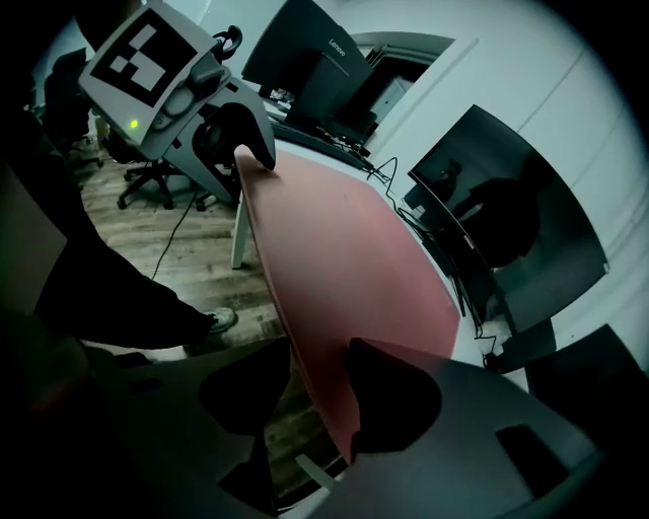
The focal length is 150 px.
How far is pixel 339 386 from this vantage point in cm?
8.8

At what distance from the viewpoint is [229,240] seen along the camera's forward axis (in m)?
0.997

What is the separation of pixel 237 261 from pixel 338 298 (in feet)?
2.996

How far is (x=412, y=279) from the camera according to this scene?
19.2cm

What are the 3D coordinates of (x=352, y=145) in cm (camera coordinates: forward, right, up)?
(67.7, 15.7, 61.1)

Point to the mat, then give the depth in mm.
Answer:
(344, 263), 139 mm

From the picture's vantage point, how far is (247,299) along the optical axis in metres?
0.828

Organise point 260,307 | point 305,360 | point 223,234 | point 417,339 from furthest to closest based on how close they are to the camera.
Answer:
1. point 223,234
2. point 260,307
3. point 417,339
4. point 305,360

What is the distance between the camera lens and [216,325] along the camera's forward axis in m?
0.626

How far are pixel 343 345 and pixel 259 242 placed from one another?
10.0 centimetres

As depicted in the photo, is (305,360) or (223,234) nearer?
(305,360)

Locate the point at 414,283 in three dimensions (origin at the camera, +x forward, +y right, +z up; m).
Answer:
(0.189, 0.125, -0.028)

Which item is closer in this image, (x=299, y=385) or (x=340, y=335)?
(x=340, y=335)

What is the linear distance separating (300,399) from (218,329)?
54.1 centimetres

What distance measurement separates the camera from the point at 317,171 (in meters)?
0.226

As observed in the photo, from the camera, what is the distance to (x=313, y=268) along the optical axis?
0.123 m

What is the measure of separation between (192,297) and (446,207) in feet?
3.896

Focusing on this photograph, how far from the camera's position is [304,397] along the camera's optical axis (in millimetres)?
629
